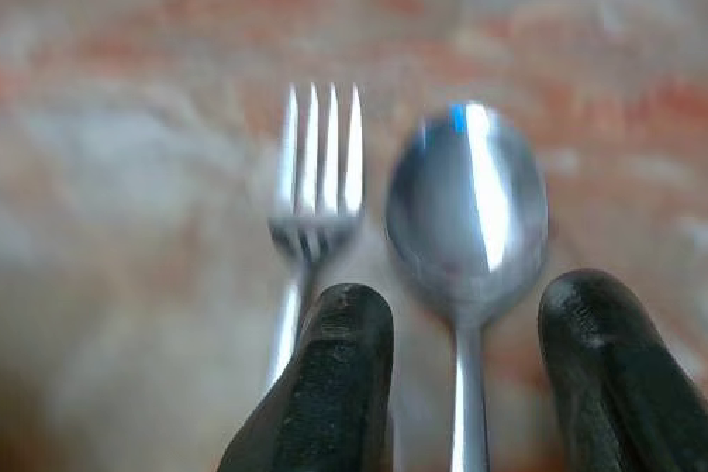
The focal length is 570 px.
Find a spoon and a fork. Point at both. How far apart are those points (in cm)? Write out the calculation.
Spoon: at (466, 206), depth: about 12.7 cm
Fork: at (318, 196), depth: about 15.2 cm
Offset across the image: about 3.8 cm
Depth offset = 15.2 - 12.7 = 2.5 cm
Total distance = sqrt(offset across the image^2 + depth offset^2) = sqrt(3.8^2 + 2.5^2) = 4.5 cm
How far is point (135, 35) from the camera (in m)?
0.217
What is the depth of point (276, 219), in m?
0.148
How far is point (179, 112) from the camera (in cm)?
18.3
